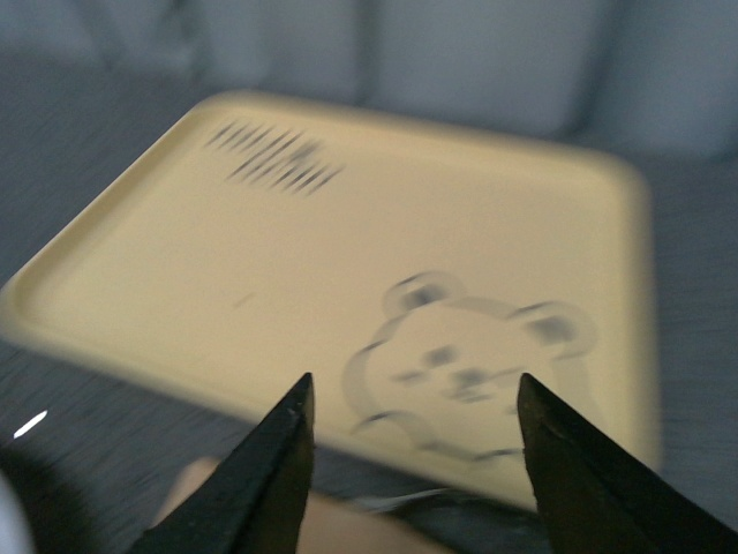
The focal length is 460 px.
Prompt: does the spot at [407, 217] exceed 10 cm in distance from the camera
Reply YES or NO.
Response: YES

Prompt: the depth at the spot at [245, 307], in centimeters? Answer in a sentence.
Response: The camera sees the spot at [245, 307] at a depth of 23.3 cm.

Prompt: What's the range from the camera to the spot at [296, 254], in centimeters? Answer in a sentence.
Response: Looking through the camera, the spot at [296, 254] is about 25.7 cm away.

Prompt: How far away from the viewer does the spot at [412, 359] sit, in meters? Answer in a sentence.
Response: From the viewpoint of this photo, the spot at [412, 359] is 0.209 m away.

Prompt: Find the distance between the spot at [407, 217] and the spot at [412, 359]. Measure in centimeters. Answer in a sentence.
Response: The Euclidean distance from the spot at [407, 217] to the spot at [412, 359] measures 9.8 cm.

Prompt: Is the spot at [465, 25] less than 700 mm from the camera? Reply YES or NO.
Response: YES

